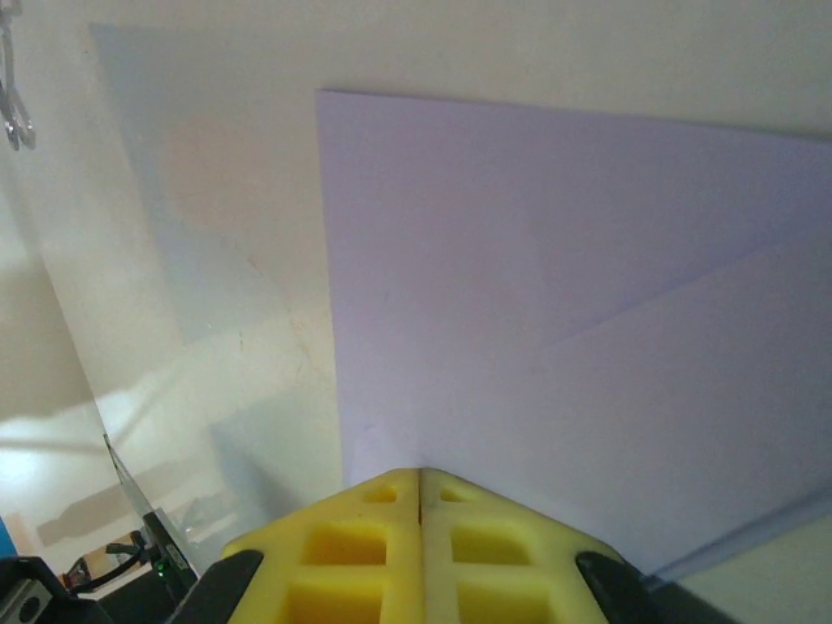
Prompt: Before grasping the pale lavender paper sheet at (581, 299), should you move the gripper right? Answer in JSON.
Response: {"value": true}

